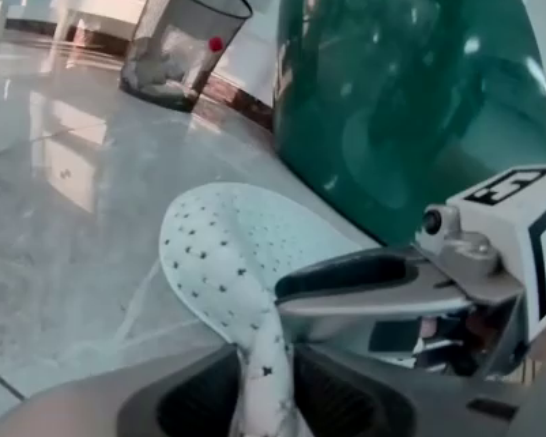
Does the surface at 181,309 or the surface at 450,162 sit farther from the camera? surface at 450,162
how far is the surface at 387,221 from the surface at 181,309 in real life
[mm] 469
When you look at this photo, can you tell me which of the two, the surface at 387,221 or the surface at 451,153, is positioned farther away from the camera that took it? surface at 387,221
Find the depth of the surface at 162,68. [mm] 358
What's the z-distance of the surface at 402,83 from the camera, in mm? 319
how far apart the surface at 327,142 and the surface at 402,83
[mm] 186
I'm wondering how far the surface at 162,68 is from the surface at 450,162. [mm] 619
